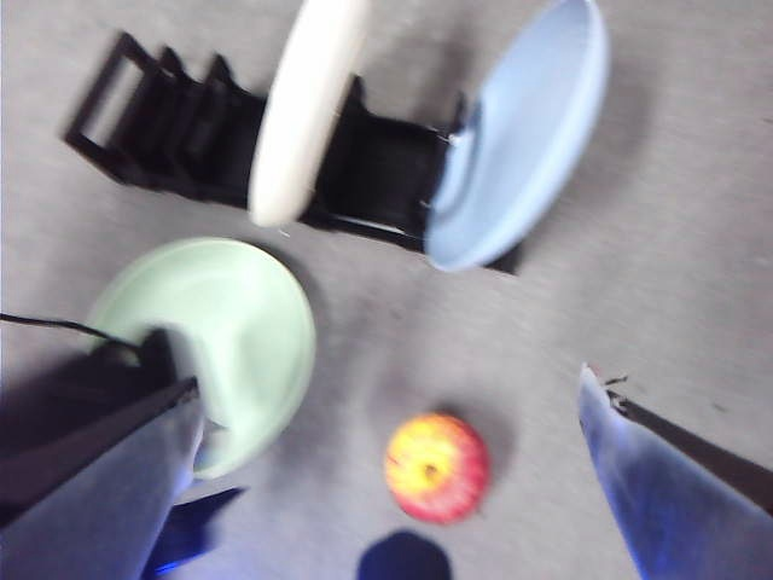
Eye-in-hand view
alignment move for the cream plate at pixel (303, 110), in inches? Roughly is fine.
2 inches to the left, then 2 inches up
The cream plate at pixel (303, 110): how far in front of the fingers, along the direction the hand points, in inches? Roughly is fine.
9 inches
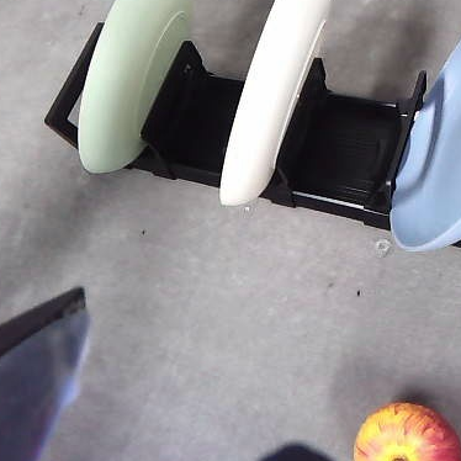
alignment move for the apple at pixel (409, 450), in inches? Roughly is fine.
3 inches to the right, then 8 inches down
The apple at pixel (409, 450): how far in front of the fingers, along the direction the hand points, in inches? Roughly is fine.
6 inches
